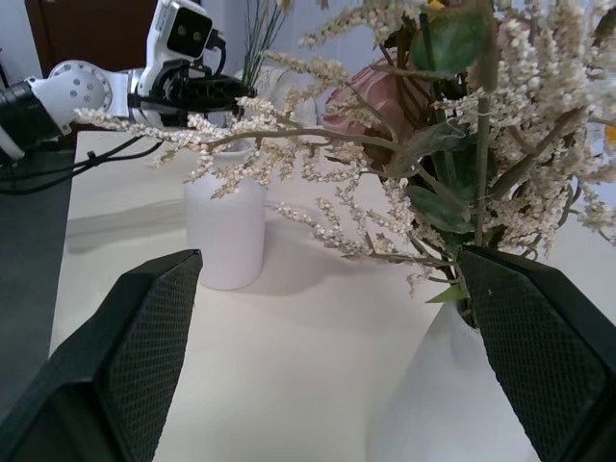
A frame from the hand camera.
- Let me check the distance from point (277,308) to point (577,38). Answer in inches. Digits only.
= 12.0
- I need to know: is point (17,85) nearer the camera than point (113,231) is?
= yep
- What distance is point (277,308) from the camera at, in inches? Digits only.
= 14.2
